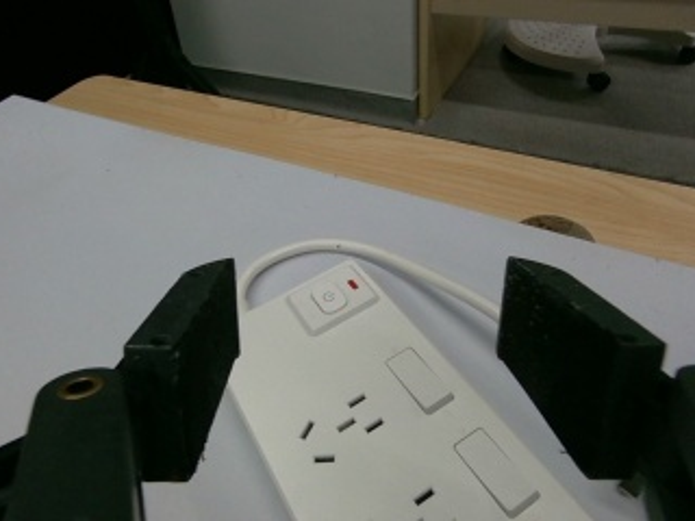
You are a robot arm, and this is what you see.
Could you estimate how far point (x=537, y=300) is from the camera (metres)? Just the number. 0.091
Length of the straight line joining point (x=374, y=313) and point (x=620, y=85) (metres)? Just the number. 1.709
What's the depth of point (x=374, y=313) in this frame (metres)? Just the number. 0.222
